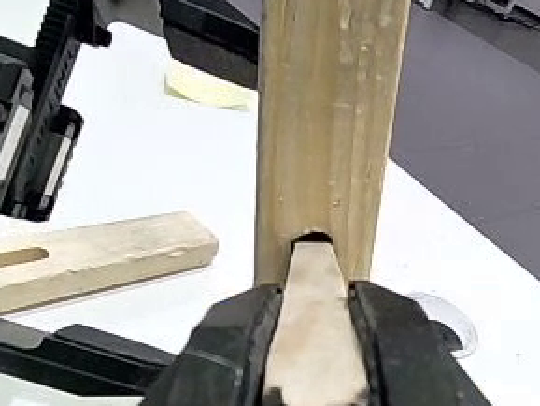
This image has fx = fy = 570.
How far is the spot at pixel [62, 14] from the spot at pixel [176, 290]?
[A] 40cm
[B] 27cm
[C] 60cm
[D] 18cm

[D]

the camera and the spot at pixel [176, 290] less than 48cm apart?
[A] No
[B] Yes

[B]

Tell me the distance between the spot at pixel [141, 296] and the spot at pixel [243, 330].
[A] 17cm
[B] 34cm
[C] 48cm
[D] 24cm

[D]

